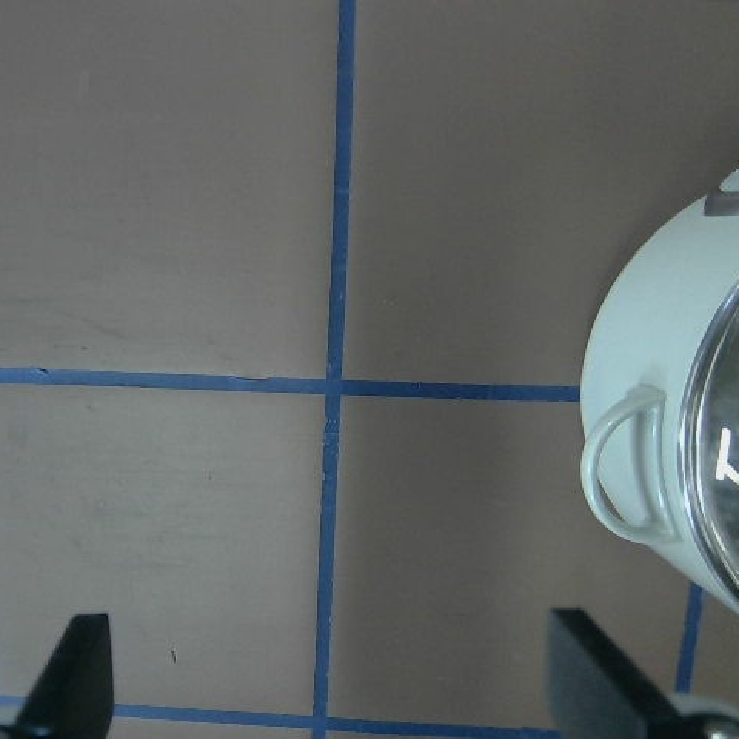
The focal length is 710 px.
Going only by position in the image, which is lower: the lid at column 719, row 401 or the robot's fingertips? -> In the image, the robot's fingertips appear lower than the lid at column 719, row 401.
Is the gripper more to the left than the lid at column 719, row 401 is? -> yes
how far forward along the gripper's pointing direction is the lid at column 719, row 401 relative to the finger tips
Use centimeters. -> 16.8 cm in the pointing direction.
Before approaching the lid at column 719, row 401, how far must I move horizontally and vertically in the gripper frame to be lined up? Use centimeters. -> Move 19.4 cm to the right and 2.7 cm up.
